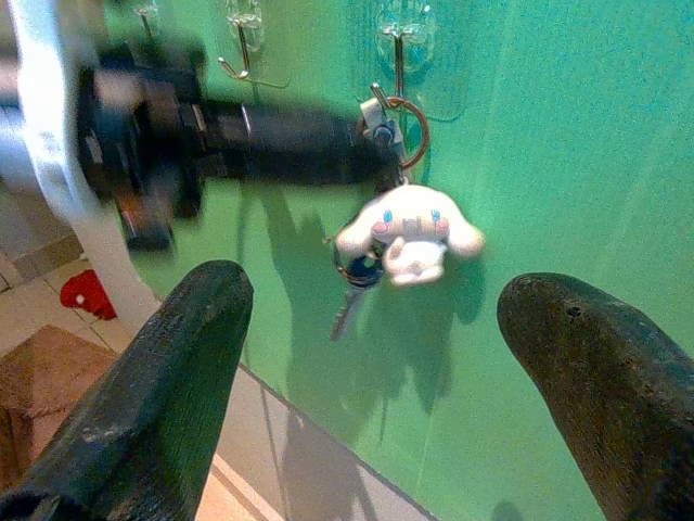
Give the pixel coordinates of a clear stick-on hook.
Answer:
(400, 38)

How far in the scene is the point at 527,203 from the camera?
14.2 cm

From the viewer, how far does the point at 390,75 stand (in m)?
0.149

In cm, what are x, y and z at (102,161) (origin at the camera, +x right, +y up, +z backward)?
(-7.1, 2.7, -12.6)

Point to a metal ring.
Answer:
(416, 131)

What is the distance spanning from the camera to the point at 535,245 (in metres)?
0.147

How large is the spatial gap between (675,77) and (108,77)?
148 mm

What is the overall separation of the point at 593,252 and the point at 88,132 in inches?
6.14

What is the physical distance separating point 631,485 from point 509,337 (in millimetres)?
39

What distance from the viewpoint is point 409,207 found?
0.145 meters

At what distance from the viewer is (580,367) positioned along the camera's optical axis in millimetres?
75

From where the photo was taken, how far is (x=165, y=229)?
0.131 meters

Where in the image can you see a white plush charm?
[409,233]

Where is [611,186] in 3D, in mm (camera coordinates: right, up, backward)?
(76, 20, -125)

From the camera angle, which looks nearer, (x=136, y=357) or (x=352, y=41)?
(x=136, y=357)

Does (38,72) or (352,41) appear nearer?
(38,72)

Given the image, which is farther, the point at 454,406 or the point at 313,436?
the point at 313,436

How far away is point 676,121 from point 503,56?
4.7cm

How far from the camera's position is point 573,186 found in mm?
132

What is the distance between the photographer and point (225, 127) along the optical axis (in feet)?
0.447
